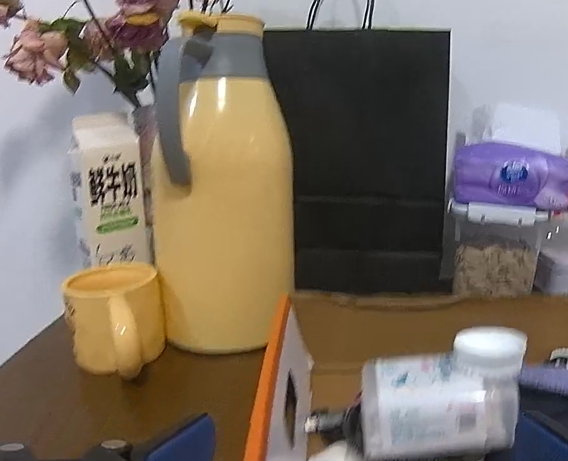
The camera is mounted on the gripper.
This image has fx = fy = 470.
between the bottle at (x=432, y=408) and the desk at (x=54, y=395) which is further from camera
desk
In this picture, how far from the camera is point (x=77, y=9), in cm? No need to be exact.
63
Guess how far the box at (x=275, y=383) is from the lens. Answer in cm. No need to be exact.
25
So how far away from us is point (x=491, y=346) in this picture, in cm? No need to be exact.
23
